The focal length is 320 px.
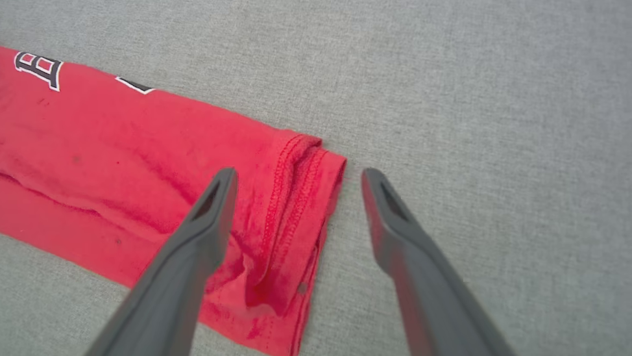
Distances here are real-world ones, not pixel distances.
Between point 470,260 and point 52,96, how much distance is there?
12.14 inches

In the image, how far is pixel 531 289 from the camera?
0.171 meters

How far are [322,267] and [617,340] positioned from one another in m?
0.151

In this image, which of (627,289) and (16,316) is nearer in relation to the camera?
(627,289)

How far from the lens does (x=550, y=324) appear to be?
6.56 inches

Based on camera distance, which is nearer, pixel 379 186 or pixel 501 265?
pixel 379 186

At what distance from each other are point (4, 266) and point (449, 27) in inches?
14.19

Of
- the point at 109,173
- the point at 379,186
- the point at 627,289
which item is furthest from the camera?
the point at 109,173

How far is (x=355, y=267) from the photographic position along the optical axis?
0.594 ft

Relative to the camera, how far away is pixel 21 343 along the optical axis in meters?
0.197

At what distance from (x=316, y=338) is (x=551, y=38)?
245 mm

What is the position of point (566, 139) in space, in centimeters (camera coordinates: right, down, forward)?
(14.8, -2.3, 19.1)

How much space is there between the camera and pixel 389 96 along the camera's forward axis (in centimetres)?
20.8

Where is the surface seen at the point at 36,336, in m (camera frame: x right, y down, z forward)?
(-0.185, 0.106, 0.197)

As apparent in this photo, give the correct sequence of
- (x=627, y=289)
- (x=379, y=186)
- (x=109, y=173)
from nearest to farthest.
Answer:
(x=379, y=186)
(x=627, y=289)
(x=109, y=173)

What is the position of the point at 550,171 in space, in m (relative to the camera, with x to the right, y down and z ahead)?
(0.134, -0.004, 0.187)

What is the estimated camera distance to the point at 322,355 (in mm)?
173

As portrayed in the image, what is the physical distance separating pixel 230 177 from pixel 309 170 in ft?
0.269

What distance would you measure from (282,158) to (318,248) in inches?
2.13

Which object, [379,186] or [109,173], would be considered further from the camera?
[109,173]

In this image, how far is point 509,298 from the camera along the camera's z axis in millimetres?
171

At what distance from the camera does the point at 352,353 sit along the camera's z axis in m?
0.172

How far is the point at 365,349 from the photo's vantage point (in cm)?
17.2
